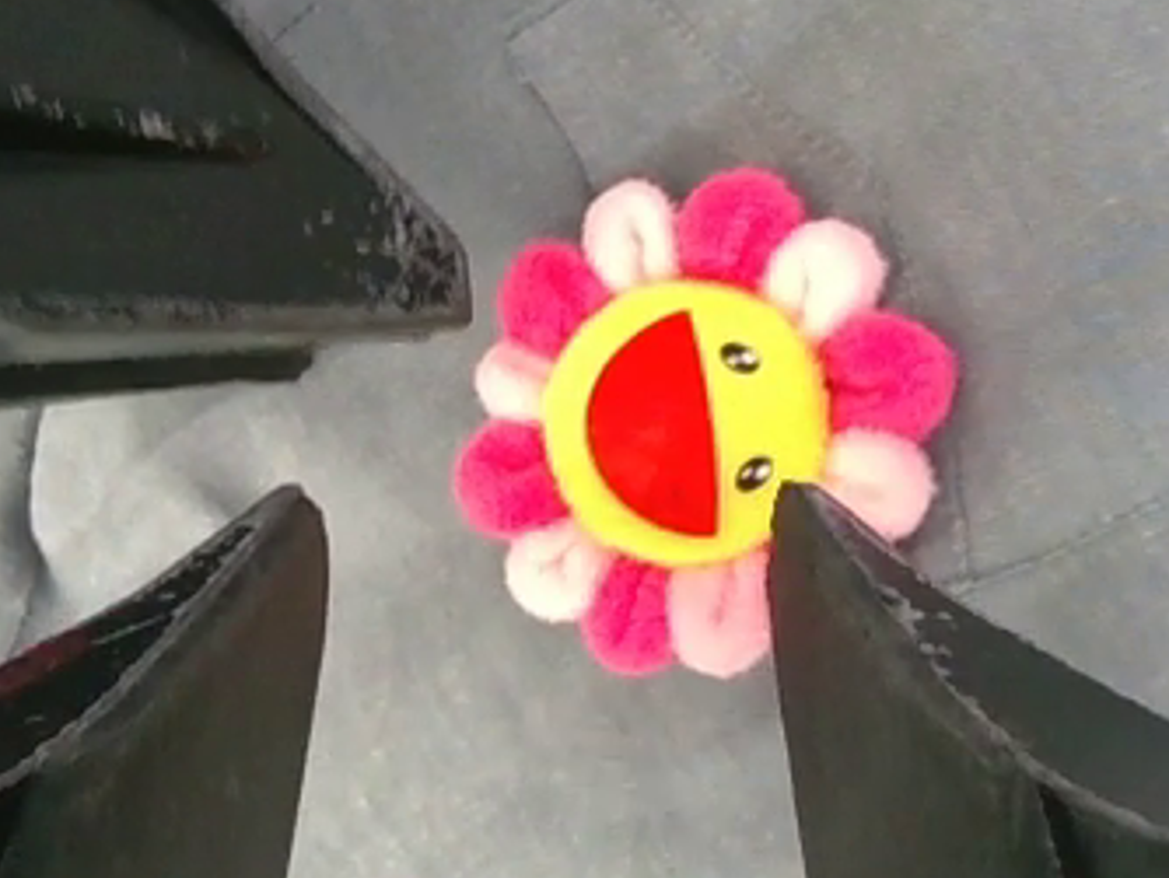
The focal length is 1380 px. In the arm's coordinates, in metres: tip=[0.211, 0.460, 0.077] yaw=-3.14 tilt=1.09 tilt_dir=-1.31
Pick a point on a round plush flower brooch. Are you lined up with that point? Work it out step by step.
Round plush flower brooch: at (701, 358)
Spot straight below the gripper: (692, 512)
Offset right in the picture ≈ 0.001 m
Offset up in the picture ≈ 0.021 m
Picture right, in the arm's axes = (cos(yaw), sin(yaw)) = (cos(-3.14), sin(-3.14)) = (-1.000, -0.002)
Picture up, in the arm's axes = (-sin(yaw), cos(yaw)) = (0.002, -1.000)
Move = offset right × picture right + offset up × picture up = 0.001 × (-1.000, -0.002) + 0.021 × (0.002, -1.000) = (-0.001, -0.021) m
New position = tip + move = (0.211, 0.460) + (-0.001, -0.021) = (0.210, 0.439) m
Length of the move = √((-0.001)² + (-0.021)²) = 0.021 m
Lined up (within 0.02 m)? 0.021 ≥ 0.02, so no
